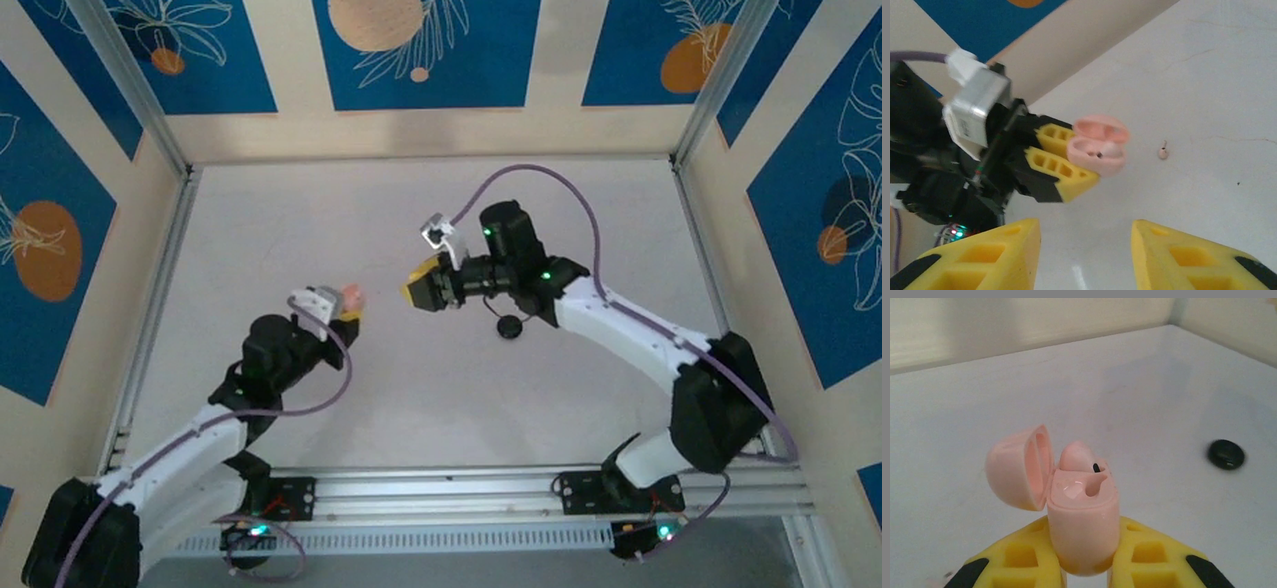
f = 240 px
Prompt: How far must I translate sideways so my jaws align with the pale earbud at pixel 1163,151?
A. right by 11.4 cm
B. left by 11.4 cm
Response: A. right by 11.4 cm

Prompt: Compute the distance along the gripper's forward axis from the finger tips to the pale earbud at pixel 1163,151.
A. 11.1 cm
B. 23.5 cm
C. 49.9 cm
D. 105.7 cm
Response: B. 23.5 cm

